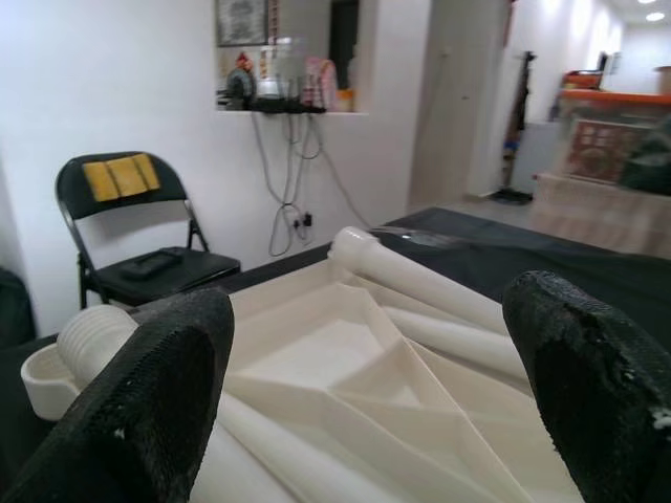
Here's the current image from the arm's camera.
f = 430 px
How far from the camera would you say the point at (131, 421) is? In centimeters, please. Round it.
Around 6 centimeters
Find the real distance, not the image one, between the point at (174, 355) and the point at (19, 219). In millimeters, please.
Around 1179 millimeters
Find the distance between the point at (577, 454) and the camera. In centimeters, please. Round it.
Around 7 centimeters
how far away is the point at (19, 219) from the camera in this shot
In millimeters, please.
Around 1000 millimeters
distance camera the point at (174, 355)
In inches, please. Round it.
Around 3 inches
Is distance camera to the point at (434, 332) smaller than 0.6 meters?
Yes
